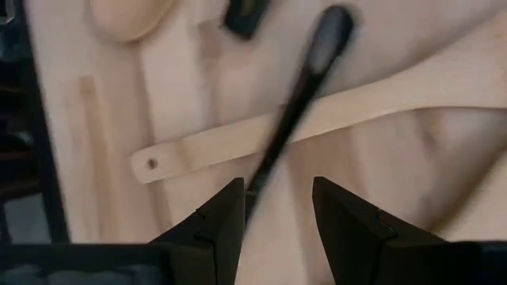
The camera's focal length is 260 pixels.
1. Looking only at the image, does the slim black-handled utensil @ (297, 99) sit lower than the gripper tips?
no
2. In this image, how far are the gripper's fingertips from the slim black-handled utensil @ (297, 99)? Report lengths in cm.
6 cm
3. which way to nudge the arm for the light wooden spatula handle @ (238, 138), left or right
left
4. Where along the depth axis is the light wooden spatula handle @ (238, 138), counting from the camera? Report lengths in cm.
16 cm
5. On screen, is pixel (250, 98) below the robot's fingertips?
no
